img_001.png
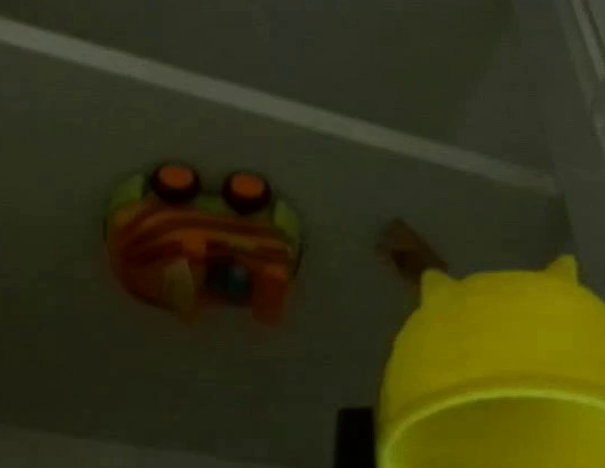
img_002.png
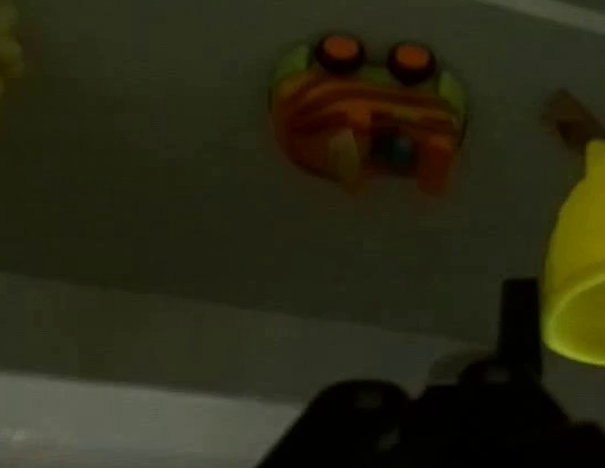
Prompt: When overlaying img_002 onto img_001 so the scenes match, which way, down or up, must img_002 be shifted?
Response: Down

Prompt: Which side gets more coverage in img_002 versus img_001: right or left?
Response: Left

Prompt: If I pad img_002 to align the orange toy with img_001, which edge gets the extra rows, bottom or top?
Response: Top

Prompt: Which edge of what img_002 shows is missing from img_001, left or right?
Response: Left

